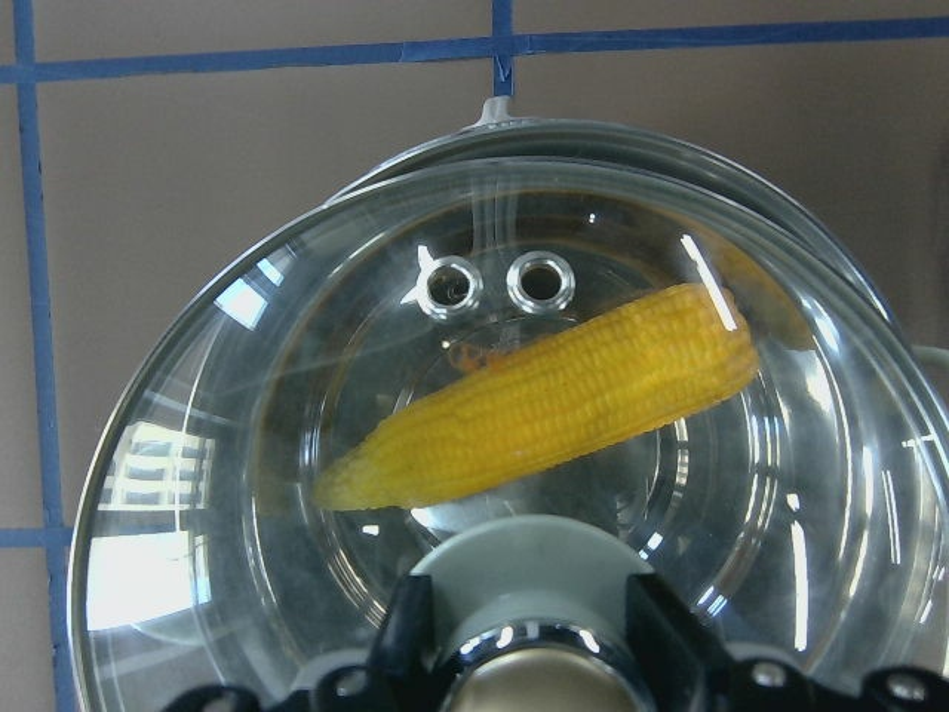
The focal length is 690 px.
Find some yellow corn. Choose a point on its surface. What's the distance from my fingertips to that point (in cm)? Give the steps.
Where the fingertips would meet: at (529, 609), depth ≈ 16.0 cm
Yellow corn: at (657, 359), depth ≈ 24.9 cm
Ahead = object depth − fingertip depth = 24.9 − 16.0 = 8.9 cm
Right of the fingertips ≈ 5.2 cm
Down from the fingertips ≈ -5.7 cm
Total distance = √(ahead² + right² + down²) = √(8.9² + 5.2² + (-5.7)²) = 11.8 cm
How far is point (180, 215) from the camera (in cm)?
34.6
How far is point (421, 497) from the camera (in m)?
0.262
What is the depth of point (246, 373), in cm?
21.8
